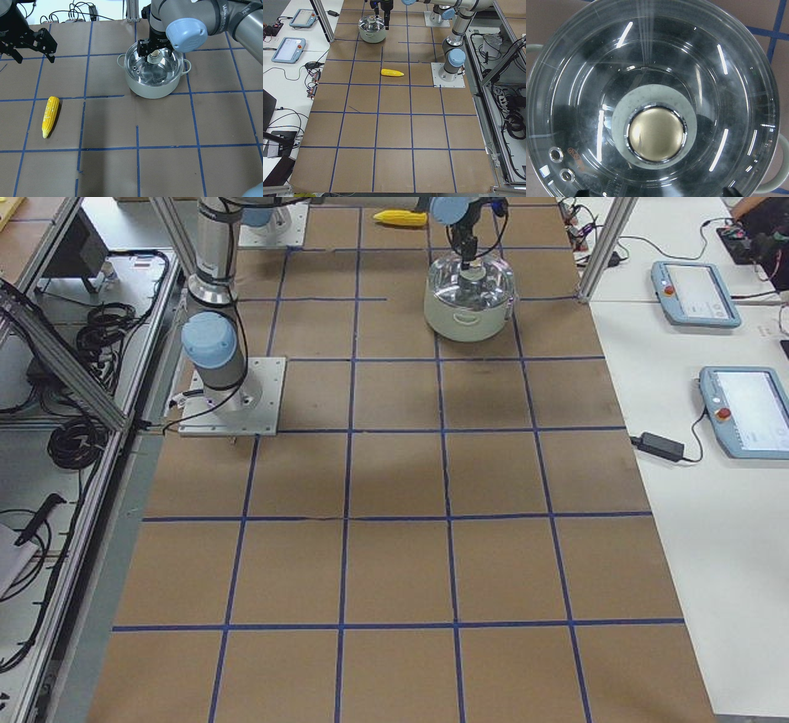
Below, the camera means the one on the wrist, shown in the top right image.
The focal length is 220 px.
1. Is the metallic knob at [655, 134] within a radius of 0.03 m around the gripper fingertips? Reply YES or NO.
NO.
